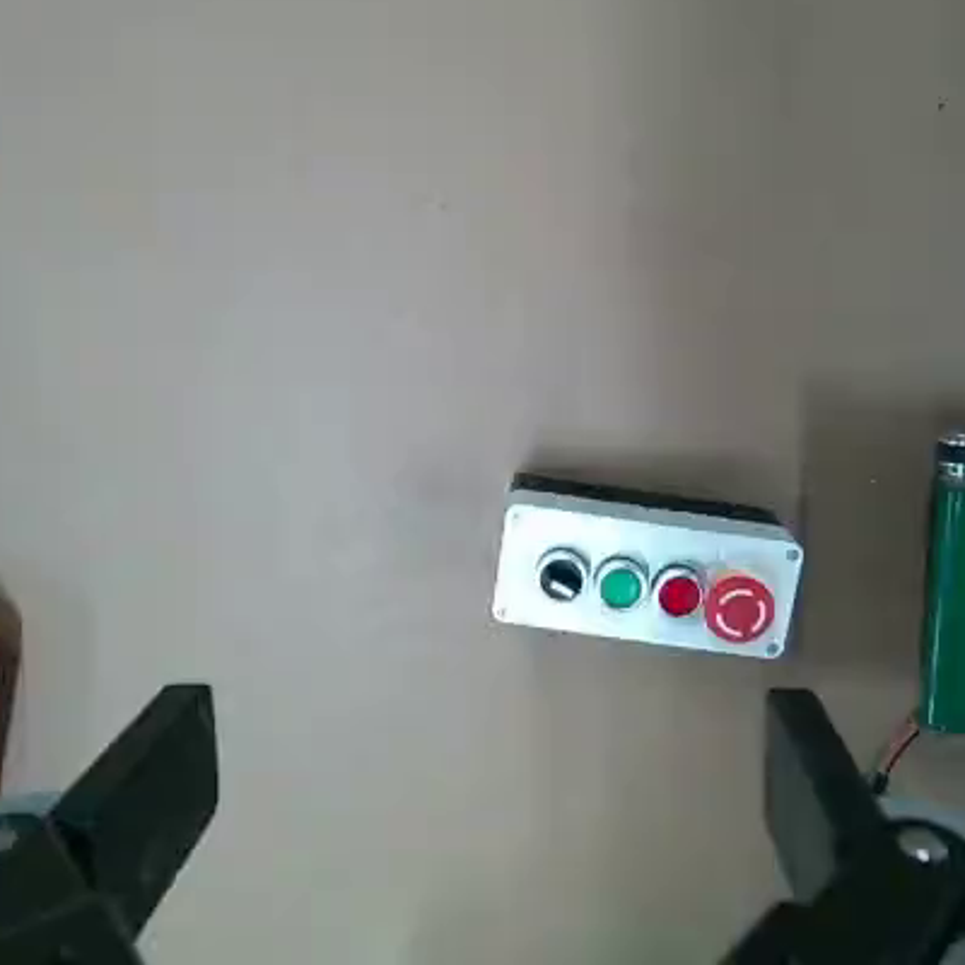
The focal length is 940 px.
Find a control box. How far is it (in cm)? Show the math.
Pixel: (599, 560)
Edge pixels: (503, 546), (796, 590)
Size in pixels = √((796 - 503)² + (590 - 546)²) = 296 px
Physical size ≈ 16.9 cm
Depth = focal length × physical size / size in pixels = 940 × 16.9 / 296 = 53.7 cm
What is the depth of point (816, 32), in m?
0.542
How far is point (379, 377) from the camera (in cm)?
57.8
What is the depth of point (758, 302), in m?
0.571
